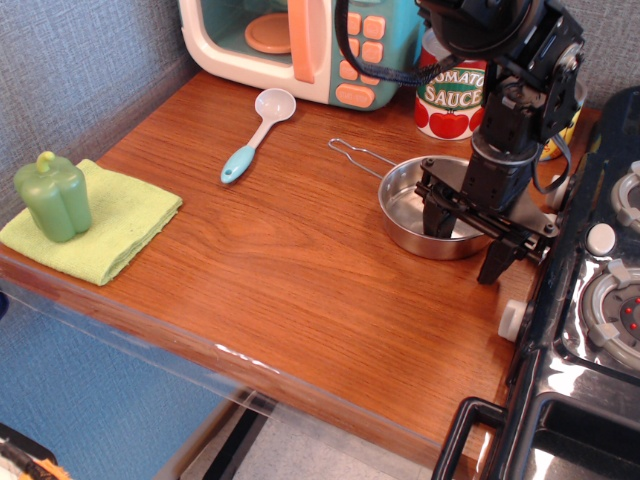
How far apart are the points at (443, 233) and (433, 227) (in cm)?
2.0
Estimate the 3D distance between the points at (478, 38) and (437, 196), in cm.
17.4
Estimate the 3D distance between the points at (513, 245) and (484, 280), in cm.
4.7
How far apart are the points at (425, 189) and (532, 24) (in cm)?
19.4
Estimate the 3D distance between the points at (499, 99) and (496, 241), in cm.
10.1
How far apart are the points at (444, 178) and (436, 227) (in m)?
0.041
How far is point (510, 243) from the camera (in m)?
0.397
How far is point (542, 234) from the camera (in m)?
0.384
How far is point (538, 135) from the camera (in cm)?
34.4
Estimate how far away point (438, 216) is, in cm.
42.9
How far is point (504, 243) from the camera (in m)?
0.399
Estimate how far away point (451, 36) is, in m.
0.265
